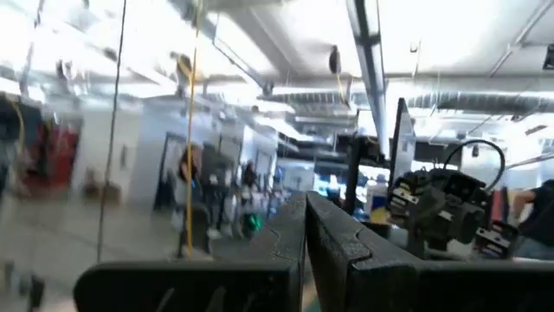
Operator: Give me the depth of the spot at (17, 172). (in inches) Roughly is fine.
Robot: 80 in.
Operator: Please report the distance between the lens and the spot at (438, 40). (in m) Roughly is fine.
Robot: 2.94 m.
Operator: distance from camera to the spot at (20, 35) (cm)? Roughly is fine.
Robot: 297 cm.
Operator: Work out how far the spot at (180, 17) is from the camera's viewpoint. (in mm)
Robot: 3140 mm.
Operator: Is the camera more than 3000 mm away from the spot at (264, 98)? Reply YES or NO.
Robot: YES.
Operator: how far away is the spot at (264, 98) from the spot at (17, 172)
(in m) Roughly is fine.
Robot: 3.19 m.
